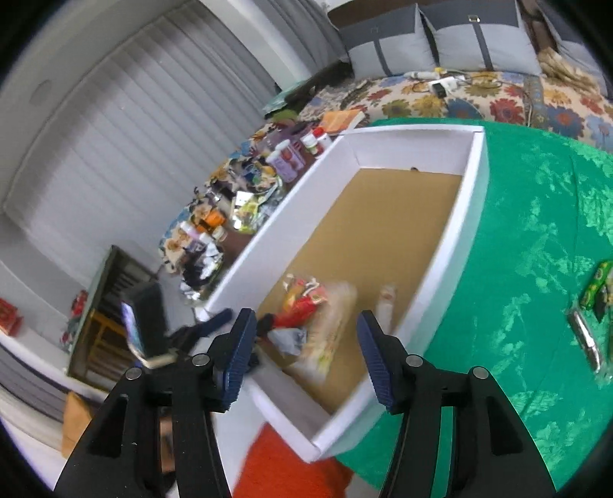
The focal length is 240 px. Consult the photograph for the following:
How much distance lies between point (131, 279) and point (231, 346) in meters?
3.30

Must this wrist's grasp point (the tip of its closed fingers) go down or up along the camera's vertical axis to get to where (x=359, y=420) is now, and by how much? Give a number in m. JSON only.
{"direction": "down", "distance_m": 0.134}

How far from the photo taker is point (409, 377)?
7.8 centimetres

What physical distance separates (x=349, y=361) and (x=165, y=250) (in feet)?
4.14

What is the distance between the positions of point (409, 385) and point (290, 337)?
28.8cm

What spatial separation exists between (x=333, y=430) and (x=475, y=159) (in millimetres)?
370

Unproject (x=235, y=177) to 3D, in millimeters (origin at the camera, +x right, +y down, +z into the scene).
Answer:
(-296, -332, 957)

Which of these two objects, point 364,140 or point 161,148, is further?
point 161,148

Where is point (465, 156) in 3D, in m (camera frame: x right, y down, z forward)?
(0.280, -0.169, 0.315)

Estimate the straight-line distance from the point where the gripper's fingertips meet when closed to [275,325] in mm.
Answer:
271

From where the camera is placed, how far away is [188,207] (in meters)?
1.23

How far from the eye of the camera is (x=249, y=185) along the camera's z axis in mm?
961

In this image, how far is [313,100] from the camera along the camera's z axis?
131.4cm

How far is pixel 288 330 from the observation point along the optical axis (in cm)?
35.5

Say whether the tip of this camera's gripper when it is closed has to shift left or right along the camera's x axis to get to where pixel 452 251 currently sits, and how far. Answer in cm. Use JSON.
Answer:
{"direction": "right", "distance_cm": 15.6}

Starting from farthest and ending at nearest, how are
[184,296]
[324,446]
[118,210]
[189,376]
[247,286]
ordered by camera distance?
[118,210]
[184,296]
[247,286]
[324,446]
[189,376]

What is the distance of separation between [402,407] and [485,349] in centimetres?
24.2

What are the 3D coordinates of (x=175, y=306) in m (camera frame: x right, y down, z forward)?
(-1.305, 0.533, 2.114)

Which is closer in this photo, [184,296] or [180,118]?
[184,296]

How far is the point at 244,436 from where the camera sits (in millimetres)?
289

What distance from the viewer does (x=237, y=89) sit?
250.6cm

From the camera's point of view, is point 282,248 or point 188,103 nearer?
point 282,248

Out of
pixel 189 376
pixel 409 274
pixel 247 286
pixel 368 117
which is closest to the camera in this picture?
pixel 189 376

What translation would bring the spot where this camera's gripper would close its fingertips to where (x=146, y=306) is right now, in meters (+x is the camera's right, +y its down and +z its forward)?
(-0.129, 0.006, 0.029)

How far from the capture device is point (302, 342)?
0.34 metres

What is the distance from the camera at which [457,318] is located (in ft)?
0.84

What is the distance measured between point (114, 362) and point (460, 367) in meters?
2.56
